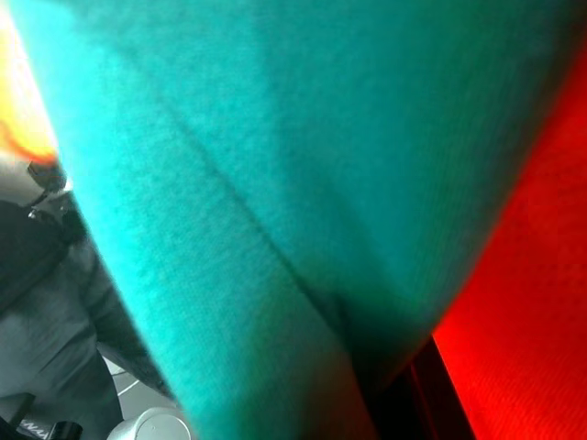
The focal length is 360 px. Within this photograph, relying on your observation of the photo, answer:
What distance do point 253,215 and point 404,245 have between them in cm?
2.6

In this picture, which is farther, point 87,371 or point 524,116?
point 87,371

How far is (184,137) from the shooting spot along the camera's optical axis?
0.053m

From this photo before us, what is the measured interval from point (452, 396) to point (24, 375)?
1.622ft

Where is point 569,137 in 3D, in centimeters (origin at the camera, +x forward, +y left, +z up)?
(8.2, -6.4, 1.9)

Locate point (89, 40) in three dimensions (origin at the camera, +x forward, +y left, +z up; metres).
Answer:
(0.051, 0.028, 0.026)

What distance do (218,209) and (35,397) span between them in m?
0.500

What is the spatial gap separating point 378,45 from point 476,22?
0.046 feet

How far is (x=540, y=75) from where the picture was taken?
0.061 meters

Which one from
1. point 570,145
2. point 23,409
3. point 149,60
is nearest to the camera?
point 149,60

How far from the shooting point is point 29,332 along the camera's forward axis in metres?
0.409

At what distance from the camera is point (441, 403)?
0.207ft

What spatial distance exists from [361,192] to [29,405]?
20.21 inches

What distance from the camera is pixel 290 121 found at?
0.055 metres

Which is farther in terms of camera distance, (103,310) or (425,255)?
(103,310)

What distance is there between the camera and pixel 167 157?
0.175 ft

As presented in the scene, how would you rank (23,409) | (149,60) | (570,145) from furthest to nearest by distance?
(23,409) → (570,145) → (149,60)

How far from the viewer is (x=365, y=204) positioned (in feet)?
0.197

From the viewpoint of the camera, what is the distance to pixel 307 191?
5.9cm

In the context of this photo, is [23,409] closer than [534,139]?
No

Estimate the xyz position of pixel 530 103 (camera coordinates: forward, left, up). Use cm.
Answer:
(6.1, -4.1, 2.0)

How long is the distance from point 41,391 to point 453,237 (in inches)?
20.32

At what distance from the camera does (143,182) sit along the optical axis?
2.13 inches
